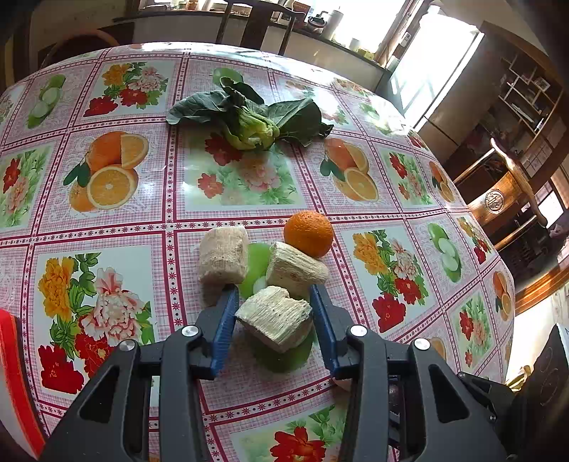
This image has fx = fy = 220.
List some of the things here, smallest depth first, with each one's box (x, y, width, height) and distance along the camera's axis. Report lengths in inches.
- orange tangerine: [86, 164, 52, 45], 5.3 in
- orange tangerine: [283, 210, 51, 48], 5.5 in
- orange tangerine: [86, 131, 39, 41], 5.6 in
- orange tangerine: [120, 134, 29, 36], 6.1 in
- green leafy vegetable: [166, 68, 167, 82], 6.8 in
- orange tangerine: [344, 168, 35, 34], 9.0 in
- orange tangerine: [440, 182, 14, 20], 12.3 in

